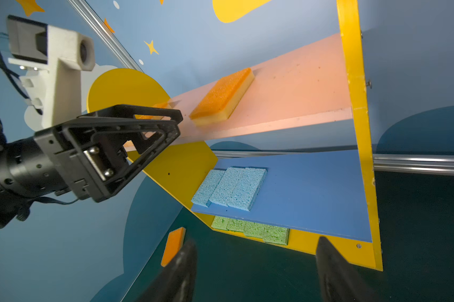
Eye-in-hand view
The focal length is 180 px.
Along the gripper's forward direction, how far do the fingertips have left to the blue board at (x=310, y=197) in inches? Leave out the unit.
9.8

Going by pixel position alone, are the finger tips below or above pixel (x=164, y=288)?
above

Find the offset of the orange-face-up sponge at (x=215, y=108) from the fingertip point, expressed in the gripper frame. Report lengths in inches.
2.0 left, then 0.7 up, then 7.5 forward

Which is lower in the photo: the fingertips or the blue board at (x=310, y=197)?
the fingertips

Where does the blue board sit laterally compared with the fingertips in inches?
5.3 right

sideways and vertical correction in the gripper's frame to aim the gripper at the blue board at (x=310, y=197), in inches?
5.3 right, then 7.6 down

